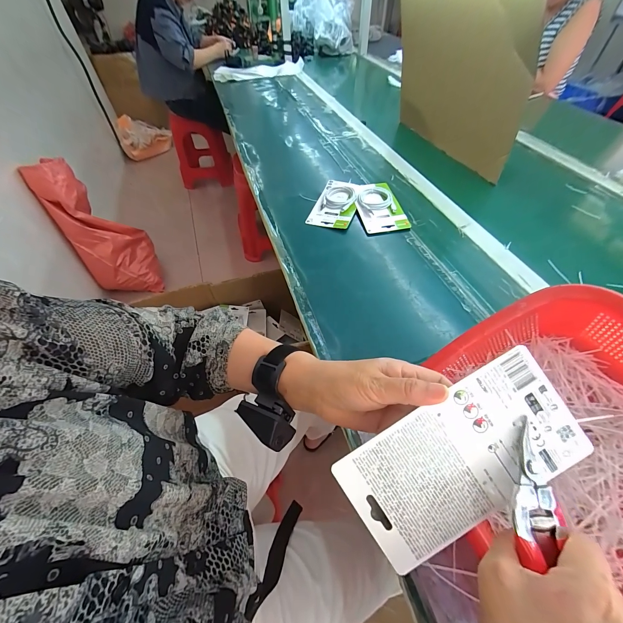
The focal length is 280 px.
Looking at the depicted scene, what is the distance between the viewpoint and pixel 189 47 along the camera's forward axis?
4.858 feet

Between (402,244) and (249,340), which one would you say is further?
(402,244)

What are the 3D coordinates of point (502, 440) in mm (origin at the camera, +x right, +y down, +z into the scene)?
(149, 101, 218)

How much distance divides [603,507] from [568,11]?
1892 millimetres

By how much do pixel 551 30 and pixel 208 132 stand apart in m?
1.94

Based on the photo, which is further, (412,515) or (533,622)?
(412,515)

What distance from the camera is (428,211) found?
2.200 ft

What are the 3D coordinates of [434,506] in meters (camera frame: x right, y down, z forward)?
(0.096, 0.153, 0.218)

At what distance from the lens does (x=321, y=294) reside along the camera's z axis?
52.4 centimetres

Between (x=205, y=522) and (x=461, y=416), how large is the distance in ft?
0.91

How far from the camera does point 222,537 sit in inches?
11.42

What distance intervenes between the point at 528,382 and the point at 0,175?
1.65 meters

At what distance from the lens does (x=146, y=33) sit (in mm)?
1492

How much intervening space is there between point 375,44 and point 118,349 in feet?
8.13

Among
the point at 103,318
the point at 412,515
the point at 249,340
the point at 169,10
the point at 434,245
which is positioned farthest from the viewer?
the point at 169,10

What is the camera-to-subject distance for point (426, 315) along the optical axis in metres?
0.48

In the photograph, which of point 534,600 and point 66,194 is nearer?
point 534,600

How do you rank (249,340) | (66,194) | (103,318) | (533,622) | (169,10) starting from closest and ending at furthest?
(533,622), (103,318), (249,340), (66,194), (169,10)

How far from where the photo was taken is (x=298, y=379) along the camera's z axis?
0.882 feet

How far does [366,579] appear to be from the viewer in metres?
0.49

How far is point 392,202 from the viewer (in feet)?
2.15

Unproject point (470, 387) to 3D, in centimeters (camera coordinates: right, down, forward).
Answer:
(12.6, 6.0, 22.0)

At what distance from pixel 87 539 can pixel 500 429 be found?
11.36 inches
